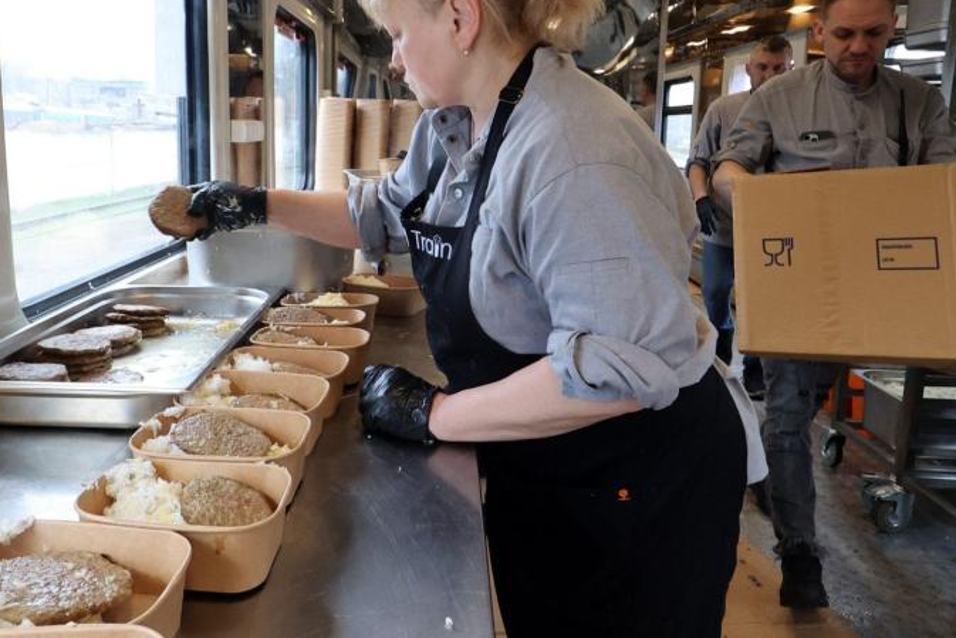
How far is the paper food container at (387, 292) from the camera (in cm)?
249.2
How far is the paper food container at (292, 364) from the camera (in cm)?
157.7
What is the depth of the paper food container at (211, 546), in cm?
91.3
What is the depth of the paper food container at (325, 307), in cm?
222.7
